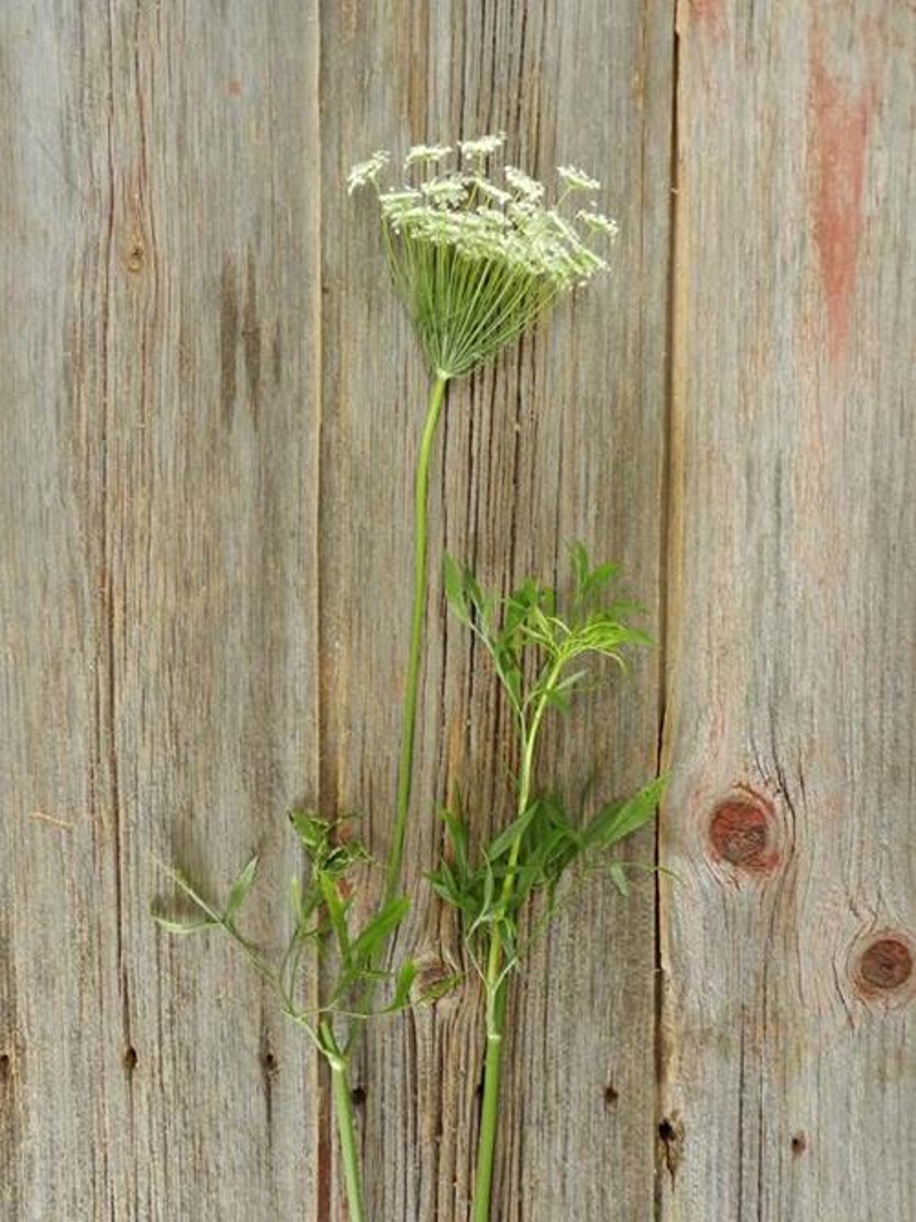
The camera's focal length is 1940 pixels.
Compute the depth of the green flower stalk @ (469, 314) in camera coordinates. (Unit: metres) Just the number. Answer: 0.776
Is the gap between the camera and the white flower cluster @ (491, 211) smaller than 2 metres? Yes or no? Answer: Yes.
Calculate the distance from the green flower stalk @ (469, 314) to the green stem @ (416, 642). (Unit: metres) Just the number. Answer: 0.133
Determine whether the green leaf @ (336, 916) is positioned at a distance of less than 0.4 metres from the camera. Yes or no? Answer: No.
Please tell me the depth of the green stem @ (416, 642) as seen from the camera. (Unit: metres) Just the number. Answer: 0.785
